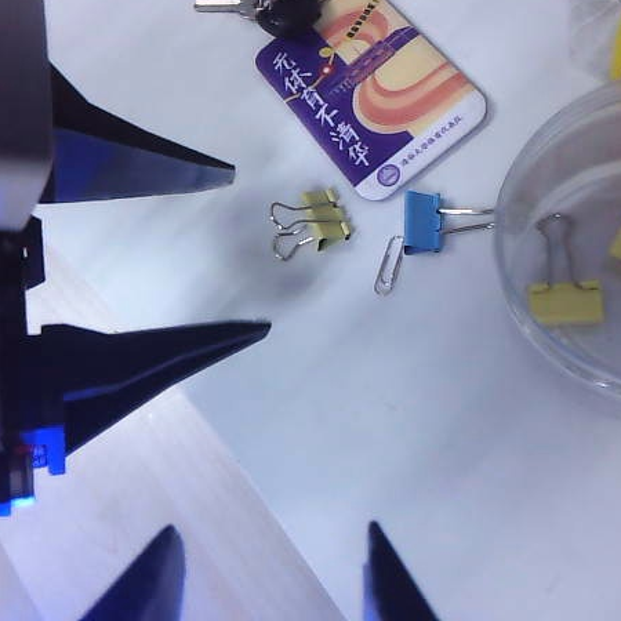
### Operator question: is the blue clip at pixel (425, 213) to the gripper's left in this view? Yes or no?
No.

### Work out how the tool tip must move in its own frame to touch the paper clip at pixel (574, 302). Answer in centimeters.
Shift 9.3 cm right, 4.3 cm down and 13.3 cm forward.

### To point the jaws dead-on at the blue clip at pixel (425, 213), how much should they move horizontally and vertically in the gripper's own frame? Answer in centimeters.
To center the blue clip at pixel (425, 213) on the tool axis, the gripper moves 4.3 cm right and 3.0 cm down.

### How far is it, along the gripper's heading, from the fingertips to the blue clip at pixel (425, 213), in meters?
0.181 m along the approach axis.

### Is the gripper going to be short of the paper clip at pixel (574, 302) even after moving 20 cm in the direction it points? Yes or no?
No.

